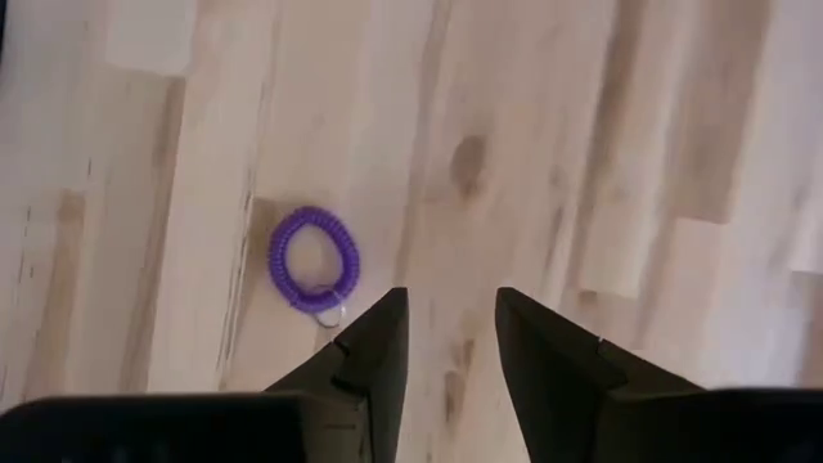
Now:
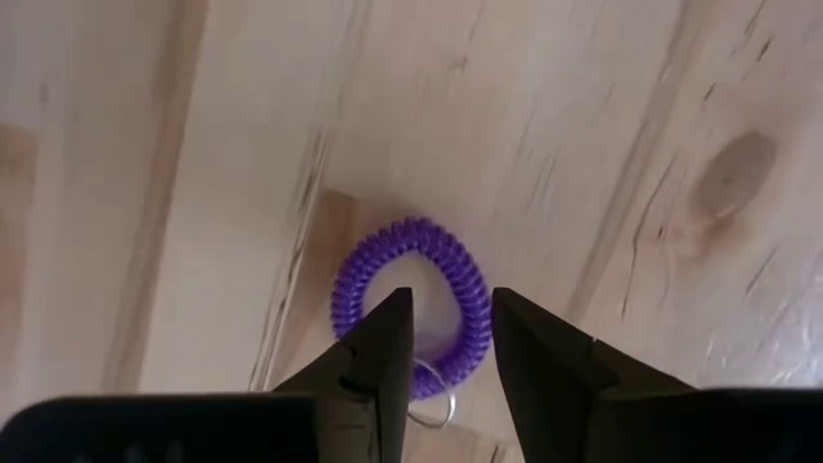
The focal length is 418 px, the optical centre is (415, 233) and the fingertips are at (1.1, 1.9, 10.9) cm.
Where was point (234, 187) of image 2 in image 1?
[204, 207]
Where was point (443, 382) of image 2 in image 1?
[338, 297]
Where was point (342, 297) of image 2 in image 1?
[274, 262]
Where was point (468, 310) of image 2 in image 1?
[345, 255]
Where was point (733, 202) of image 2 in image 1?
[471, 174]
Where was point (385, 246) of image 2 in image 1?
[292, 223]
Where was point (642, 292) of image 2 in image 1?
[438, 229]
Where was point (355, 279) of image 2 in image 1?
[278, 247]
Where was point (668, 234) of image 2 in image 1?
[442, 195]
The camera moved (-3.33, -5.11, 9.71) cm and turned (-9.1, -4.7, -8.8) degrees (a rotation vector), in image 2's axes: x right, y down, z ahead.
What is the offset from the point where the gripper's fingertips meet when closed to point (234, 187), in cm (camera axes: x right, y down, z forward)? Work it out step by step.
Same point in image 1: (204, 207)
Lens distortion: small
With the camera's turn undone = (204, 207) rotated by (9.1, 4.7, 8.8) degrees = (251, 112)
Disparity in y = 112 - 187 = -75 px
Pixels from centre = 112 - 233 = -121 px
Depth = (focal length × move down - pixels from centre × move ahead) / disparity = (418 × (-5.11) - (-121) × 9.71) / (-75) = (-2135.98 - (-1174.91)) / (-75) = -961.07 / (-75) = 12.8 cm
Right of the camera = (x - centre x) × depth / focal length = (234 - 415) × 12.8 / 418 = -5.5 cm
Down from the camera = (y - centre y) × depth / focal length = (187 - 233) × 12.8 / 418 = -1.4 cm
From the fingertips = (right, down, depth) - fingertips = (-5.5, -1.4, 12.8) - (1.1, 1.9, 10.9) = (-6.6, -3.3, 1.9) cm
Would closing now pinch that exact spot? no
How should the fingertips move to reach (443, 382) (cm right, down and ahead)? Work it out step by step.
Same point in image 1: (338, 297)
Lens distortion: small
With the camera's turn undone = (338, 297) rotated by (9.1, 4.7, 8.8) degrees = (370, 220)
Disparity in y = 220 - 382 = -162 px
Pixels from centre = 220 - 233 = -13 px
Depth = (focal length × move down - pixels from centre × move ahead) / disparity = (418 × (-5.11) - (-13) × 9.71) / (-162) = (-2135.98 - (-126.23)) / (-162) = -2009.75 / (-162) = 12.4 cm
Right of the camera = (x - centre x) × depth / focal length = (443 - 415) × 12.4 / 418 = 0.8 cm
Down from the camera = (y - centre y) × depth / focal length = (382 - 233) × 12.4 / 418 = 4.4 cm
From the fingertips = (right, down, depth) - fingertips = (0.8, 4.4, 12.4) - (1.1, 1.9, 10.9) = (-0.3, 2.5, 1.5) cm
Would closing now pinch that exact spot? no
